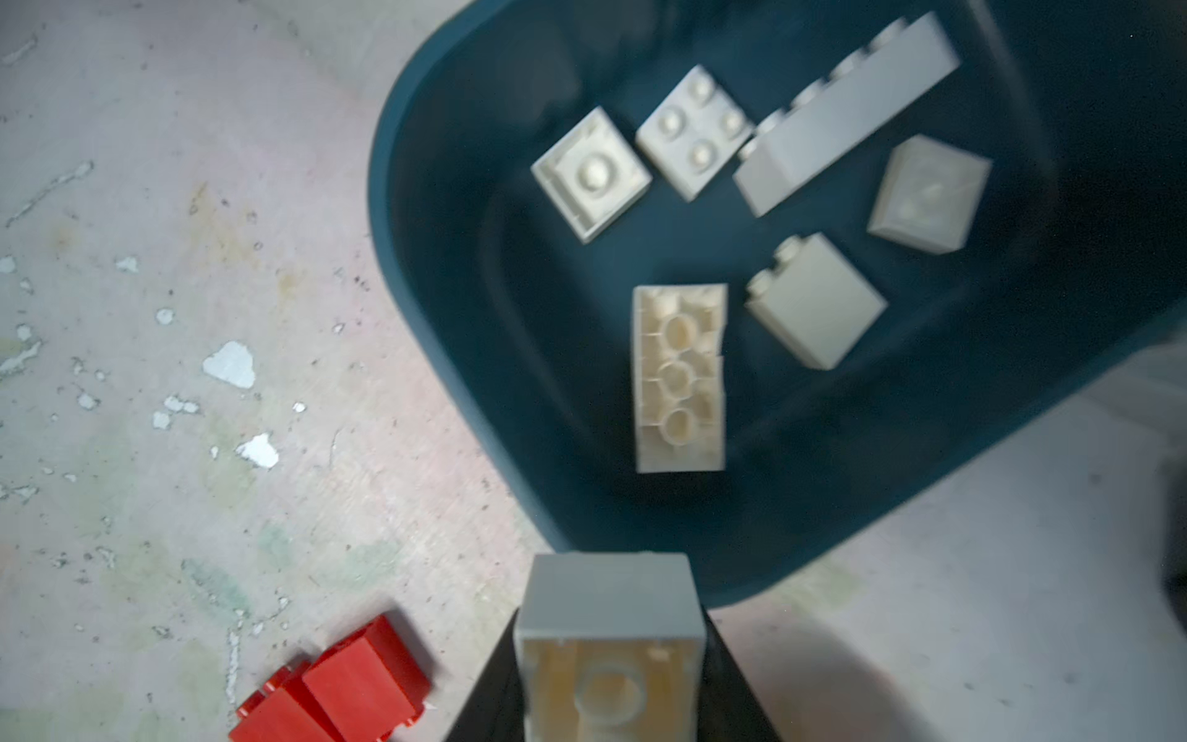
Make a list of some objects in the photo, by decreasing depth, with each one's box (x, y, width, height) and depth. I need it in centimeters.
- red lego brick: [304, 615, 127, 127], 17.0 cm
- dark blue plastic bin: [369, 0, 818, 606], 15.7 cm

